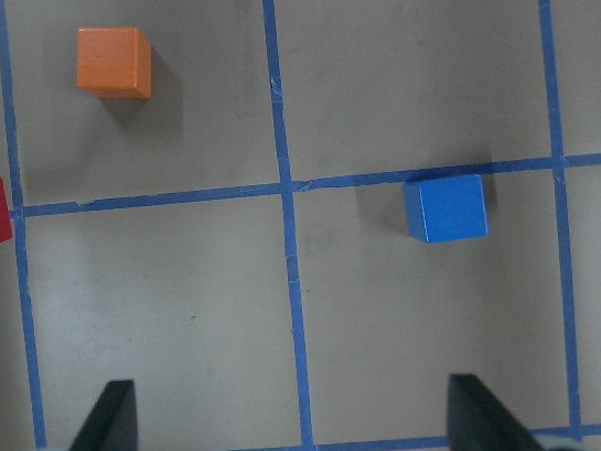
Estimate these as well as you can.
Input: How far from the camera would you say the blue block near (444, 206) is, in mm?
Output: It's roughly 403 mm from the lens.
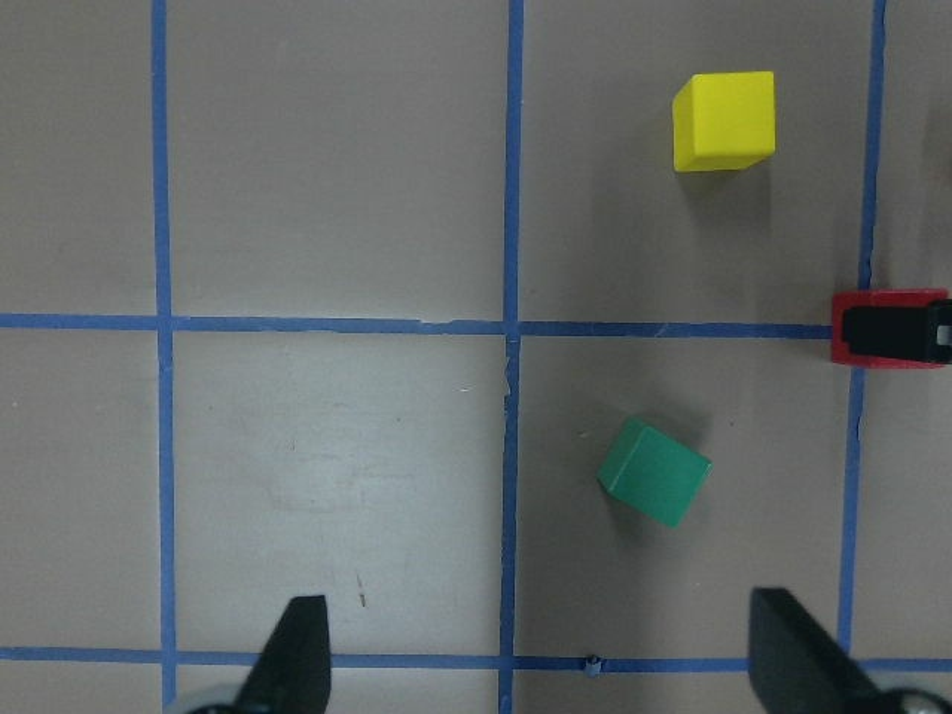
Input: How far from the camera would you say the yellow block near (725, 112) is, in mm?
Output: It's roughly 416 mm from the lens.
